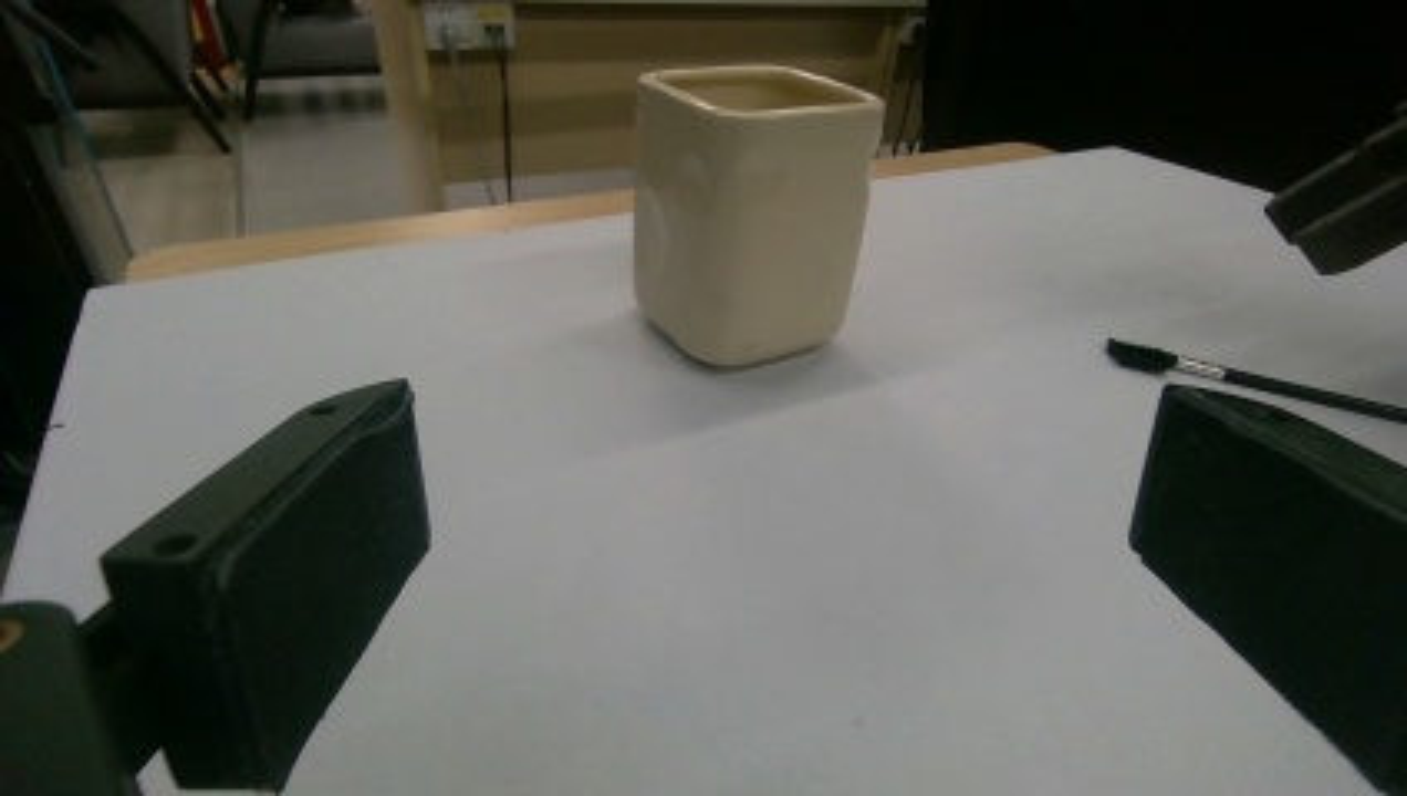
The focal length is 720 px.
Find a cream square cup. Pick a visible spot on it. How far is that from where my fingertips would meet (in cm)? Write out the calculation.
Where the fingertips would meet: pixel (769, 439), depth ≈ 11.2 cm
Cream square cup: pixel (754, 134), depth ≈ 24.8 cm
Ahead = object depth − fingertip depth = 24.8 − 11.2 = 13.6 cm
Right of the fingertips ≈ 0.8 cm
Down from the fingertips ≈ -9.7 cm
Straight-line distance = √(ahead² + right² + down²) = √(13.6² + 0.8² + (-9.7)²) = 16.7 cm
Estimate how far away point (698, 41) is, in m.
1.63
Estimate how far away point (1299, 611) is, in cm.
7.2
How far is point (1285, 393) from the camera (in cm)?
32.2
